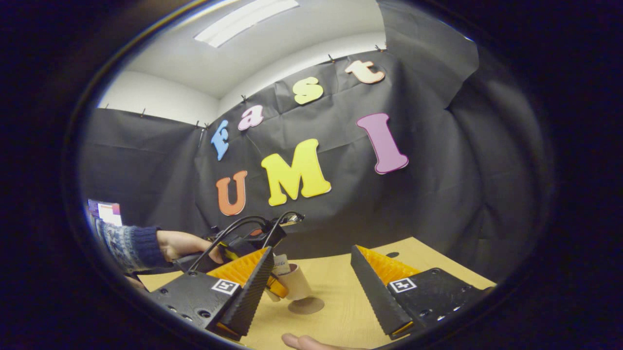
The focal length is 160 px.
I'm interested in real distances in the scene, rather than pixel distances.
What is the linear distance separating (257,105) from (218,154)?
540mm

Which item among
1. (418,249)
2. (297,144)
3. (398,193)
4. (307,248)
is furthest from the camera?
(297,144)

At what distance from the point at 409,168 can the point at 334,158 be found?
0.323 m

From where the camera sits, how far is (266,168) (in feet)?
2.723

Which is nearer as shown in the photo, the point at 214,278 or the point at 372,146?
the point at 214,278

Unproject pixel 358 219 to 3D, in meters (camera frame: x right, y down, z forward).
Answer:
(0.186, 0.186, 0.599)

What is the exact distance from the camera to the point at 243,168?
3.018 ft

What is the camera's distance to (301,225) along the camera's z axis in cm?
68.3

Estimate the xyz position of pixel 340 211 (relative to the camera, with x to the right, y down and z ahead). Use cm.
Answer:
(11.1, 14.9, 62.2)

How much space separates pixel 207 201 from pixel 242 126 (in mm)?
697

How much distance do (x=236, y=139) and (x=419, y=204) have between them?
118.9cm

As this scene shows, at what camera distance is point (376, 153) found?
57.0 cm

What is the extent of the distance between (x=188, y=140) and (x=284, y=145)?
1.134m

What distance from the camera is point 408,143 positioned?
523 millimetres

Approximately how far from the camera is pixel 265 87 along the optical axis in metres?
1.009

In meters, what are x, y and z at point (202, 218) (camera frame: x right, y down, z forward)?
(-0.889, 0.353, 0.981)

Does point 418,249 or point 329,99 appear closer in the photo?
point 418,249

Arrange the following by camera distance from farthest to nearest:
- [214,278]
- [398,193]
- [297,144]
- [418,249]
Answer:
[297,144] → [398,193] → [418,249] → [214,278]

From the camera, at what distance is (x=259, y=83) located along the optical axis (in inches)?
62.30

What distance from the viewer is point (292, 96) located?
2.879ft

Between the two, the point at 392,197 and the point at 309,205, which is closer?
the point at 392,197

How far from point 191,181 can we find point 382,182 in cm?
144.0

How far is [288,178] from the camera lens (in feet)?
2.500
